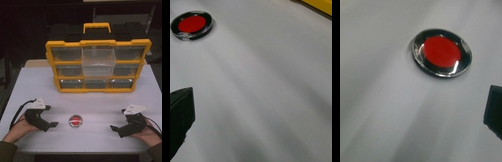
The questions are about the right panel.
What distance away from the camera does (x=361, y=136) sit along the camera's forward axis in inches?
5.03

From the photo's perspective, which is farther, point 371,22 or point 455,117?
point 371,22

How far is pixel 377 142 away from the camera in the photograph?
5.11 inches

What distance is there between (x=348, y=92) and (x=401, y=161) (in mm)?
73

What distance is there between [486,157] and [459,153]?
22 millimetres

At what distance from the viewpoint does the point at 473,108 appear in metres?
0.170

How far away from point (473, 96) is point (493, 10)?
0.495 feet

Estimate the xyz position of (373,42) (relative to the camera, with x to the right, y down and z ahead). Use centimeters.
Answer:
(-5.1, -4.2, 17.9)

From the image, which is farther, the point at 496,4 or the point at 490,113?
the point at 496,4

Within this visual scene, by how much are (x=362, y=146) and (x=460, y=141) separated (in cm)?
8.1

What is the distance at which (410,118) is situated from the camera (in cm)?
14.8

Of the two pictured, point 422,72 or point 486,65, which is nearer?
point 422,72

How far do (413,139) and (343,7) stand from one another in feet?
0.570

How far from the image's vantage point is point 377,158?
124 millimetres

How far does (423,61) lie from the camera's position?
0.567 feet

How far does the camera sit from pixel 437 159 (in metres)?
0.138

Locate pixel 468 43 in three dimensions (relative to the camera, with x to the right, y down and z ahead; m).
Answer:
(0.054, -0.045, 0.214)

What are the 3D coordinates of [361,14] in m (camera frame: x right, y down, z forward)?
(-0.072, -0.082, 0.196)

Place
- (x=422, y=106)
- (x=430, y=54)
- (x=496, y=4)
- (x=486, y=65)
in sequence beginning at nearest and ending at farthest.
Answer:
1. (x=422, y=106)
2. (x=430, y=54)
3. (x=486, y=65)
4. (x=496, y=4)

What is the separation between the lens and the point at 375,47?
17.6 cm

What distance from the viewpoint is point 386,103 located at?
14.8 cm

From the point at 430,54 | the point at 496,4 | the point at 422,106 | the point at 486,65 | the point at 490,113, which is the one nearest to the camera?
the point at 490,113

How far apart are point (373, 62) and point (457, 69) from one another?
0.279 feet
